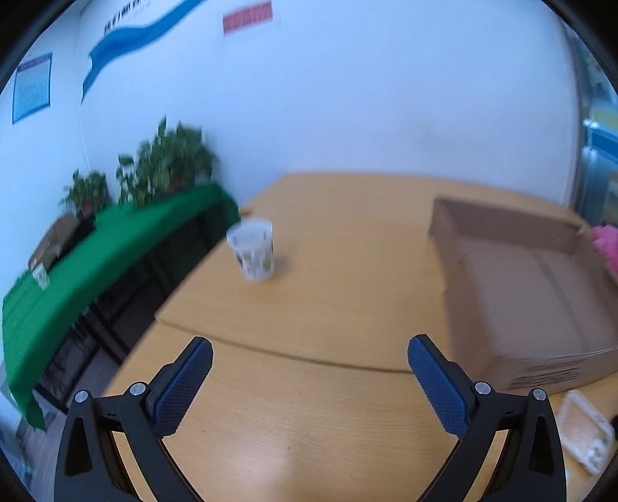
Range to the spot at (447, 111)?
612 mm.
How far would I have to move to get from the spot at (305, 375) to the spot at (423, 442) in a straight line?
122 mm.
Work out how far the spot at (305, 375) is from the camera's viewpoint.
201 mm.
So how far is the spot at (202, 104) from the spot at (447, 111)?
972 mm.
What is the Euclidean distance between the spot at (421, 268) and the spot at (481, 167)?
758 mm.
